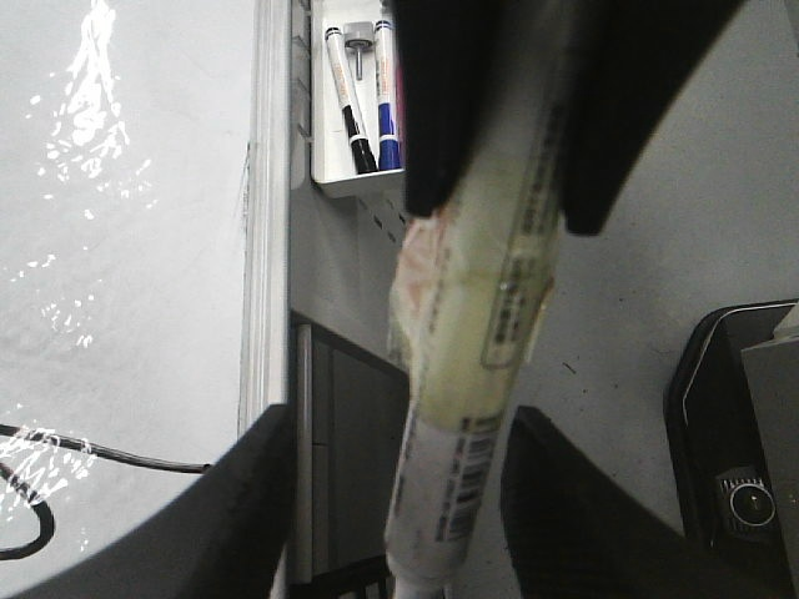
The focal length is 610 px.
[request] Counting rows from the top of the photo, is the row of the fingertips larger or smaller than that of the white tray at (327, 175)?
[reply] The row number is larger for the fingertips.
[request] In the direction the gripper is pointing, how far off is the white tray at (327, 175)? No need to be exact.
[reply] Something like 0.35m.
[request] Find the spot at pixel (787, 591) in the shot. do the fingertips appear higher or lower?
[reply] In the shot, the fingertips appear higher than the spot at pixel (787, 591).
